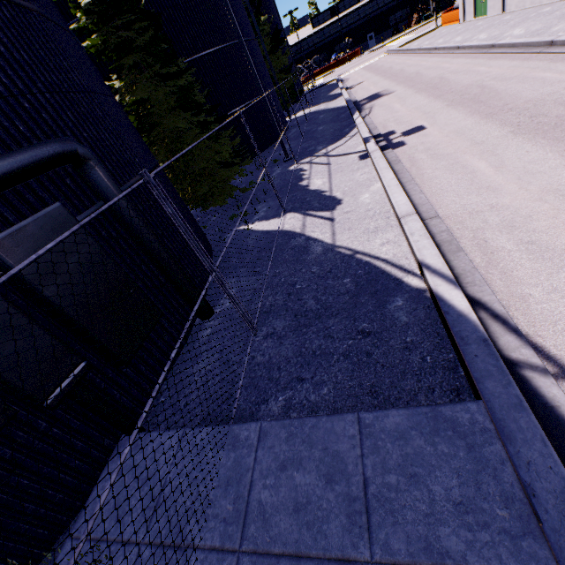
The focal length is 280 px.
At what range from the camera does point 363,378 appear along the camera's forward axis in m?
3.85

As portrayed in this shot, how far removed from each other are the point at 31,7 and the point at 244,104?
14.8 m

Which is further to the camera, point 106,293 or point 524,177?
point 524,177

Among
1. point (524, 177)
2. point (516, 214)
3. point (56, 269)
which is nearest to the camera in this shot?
point (56, 269)

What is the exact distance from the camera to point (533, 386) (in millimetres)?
2902

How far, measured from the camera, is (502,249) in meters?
4.52

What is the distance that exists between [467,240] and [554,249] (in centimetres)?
115

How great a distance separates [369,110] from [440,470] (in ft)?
59.8

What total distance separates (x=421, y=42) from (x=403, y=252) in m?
40.6

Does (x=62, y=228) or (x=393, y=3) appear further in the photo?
(x=393, y=3)

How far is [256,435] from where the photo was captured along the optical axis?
3.54 m

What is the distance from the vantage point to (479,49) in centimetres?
1609

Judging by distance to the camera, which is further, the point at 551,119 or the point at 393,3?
the point at 393,3

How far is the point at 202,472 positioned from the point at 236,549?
0.94 metres

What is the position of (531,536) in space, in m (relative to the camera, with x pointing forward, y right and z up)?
(2.05, 1.81, -1.84)

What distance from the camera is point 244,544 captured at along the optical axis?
273 centimetres

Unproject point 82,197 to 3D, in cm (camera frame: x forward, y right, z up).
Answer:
(462, -327, 139)

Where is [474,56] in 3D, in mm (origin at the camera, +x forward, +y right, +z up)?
(15781, 10726, 12650)

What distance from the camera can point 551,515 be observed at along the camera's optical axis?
6.80 ft

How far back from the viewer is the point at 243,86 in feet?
58.9

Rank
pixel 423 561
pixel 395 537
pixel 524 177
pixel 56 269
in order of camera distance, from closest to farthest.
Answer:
1. pixel 423 561
2. pixel 395 537
3. pixel 56 269
4. pixel 524 177

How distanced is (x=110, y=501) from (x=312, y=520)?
2.78m

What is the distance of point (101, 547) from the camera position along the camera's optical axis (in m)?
3.27
